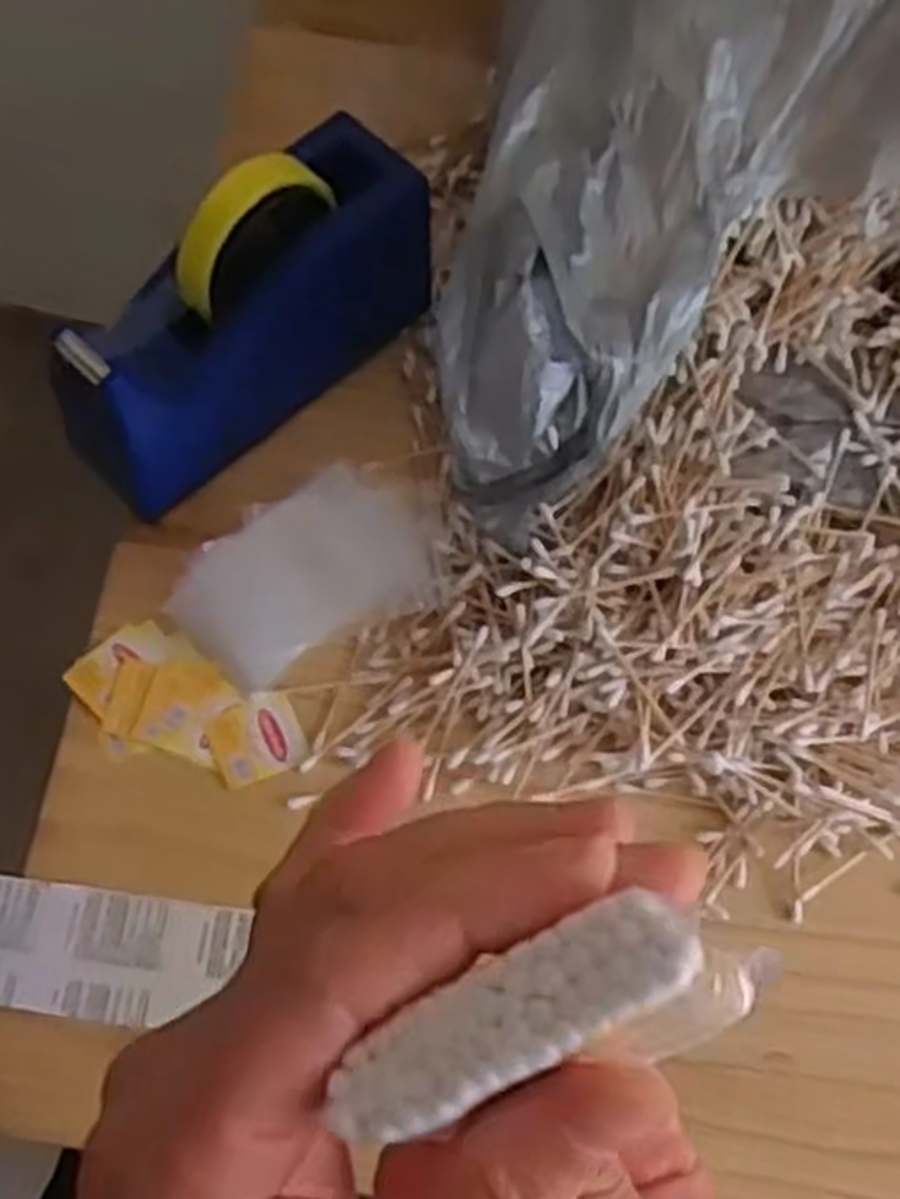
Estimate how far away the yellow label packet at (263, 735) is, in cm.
60.1
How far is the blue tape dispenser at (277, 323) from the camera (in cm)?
61.0
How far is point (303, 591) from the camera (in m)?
0.609
